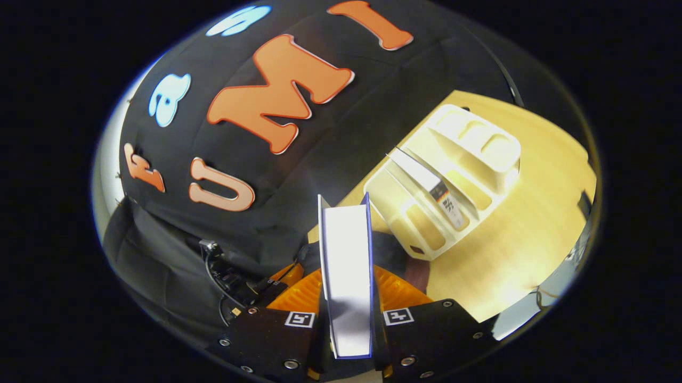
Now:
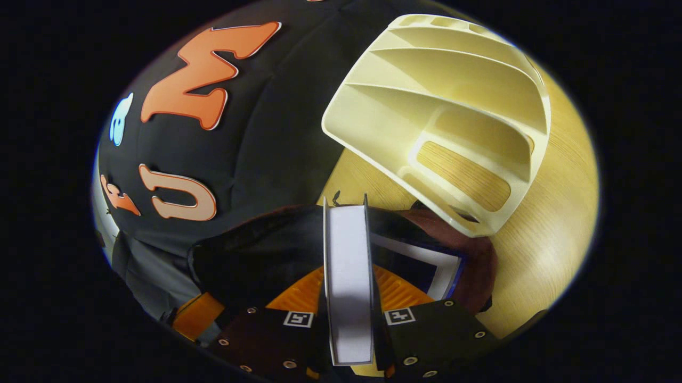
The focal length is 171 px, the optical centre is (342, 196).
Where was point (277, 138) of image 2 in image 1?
[320, 170]
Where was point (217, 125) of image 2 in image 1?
[283, 152]
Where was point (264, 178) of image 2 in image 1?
[300, 193]
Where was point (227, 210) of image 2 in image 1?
[257, 208]
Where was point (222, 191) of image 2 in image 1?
[263, 196]
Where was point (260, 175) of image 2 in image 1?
[298, 191]
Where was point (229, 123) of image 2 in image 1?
[291, 152]
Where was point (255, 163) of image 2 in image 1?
[298, 183]
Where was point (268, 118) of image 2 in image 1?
[319, 156]
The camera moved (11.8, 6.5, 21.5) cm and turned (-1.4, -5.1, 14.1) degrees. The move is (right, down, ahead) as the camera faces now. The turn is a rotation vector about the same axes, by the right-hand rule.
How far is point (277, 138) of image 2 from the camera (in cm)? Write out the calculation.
In image 1: (320, 170)
Lens distortion: too large to triangulate
Depth by eye ≈ 39.3 cm
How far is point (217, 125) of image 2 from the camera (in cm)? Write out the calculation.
In image 1: (283, 152)
Lens distortion: too large to triangulate
Depth by eye ≈ 29.0 cm
